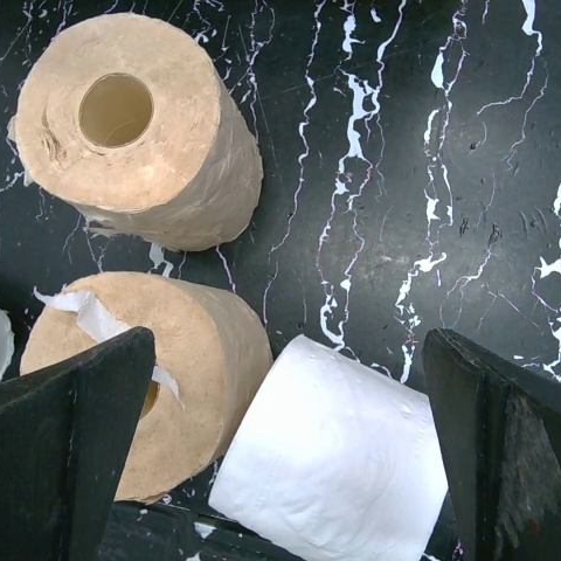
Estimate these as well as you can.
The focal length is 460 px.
If a strip of tape covers one side edge of the picture far enough to hide the tan roll at (129, 127) but not the loose-sheet roll at (331, 472), which edge is it on: right or left?
Left.
On which side should I place a label so it stays clear of the tan roll at (129, 127), right or left?
Right.
